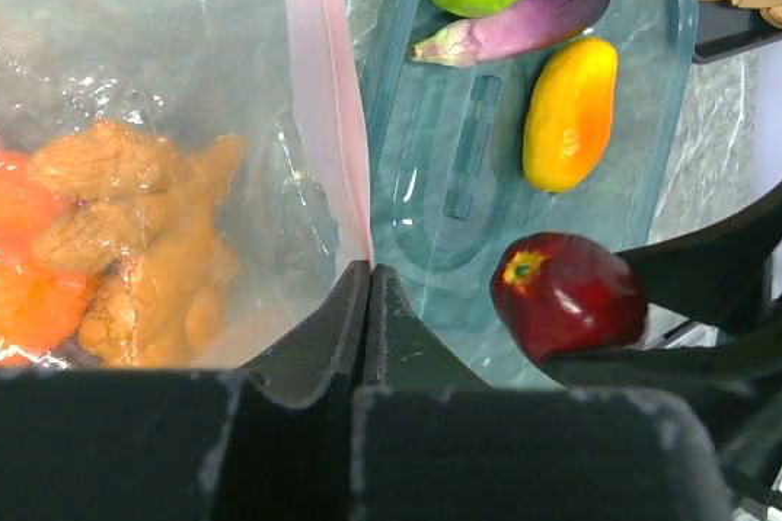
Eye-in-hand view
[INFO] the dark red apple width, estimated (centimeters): 7.2
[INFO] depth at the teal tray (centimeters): 41.4
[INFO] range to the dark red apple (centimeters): 27.2
